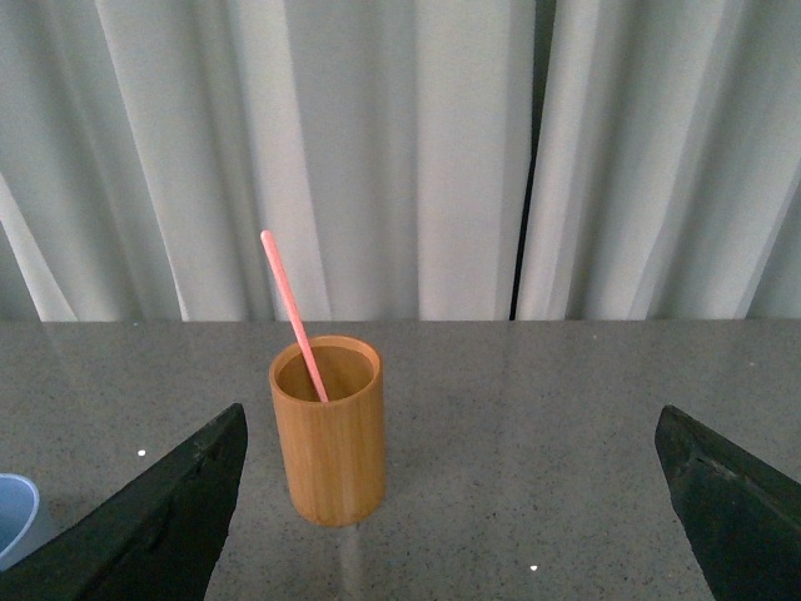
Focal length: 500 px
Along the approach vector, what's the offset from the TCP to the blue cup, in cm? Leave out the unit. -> 10.7
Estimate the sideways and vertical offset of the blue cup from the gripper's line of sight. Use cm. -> left 21.9 / down 18.6
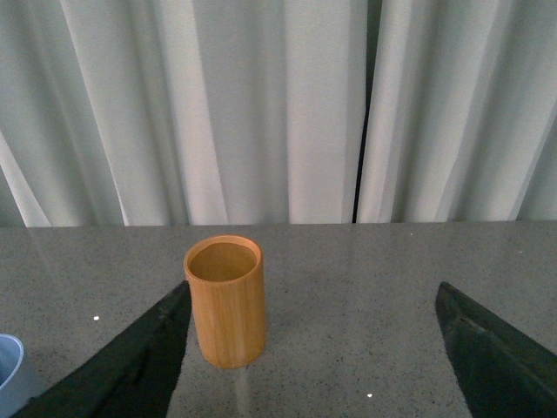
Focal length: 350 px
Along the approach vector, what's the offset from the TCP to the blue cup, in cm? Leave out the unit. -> 9.8
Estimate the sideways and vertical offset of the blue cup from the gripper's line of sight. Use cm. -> left 22.1 / down 19.2
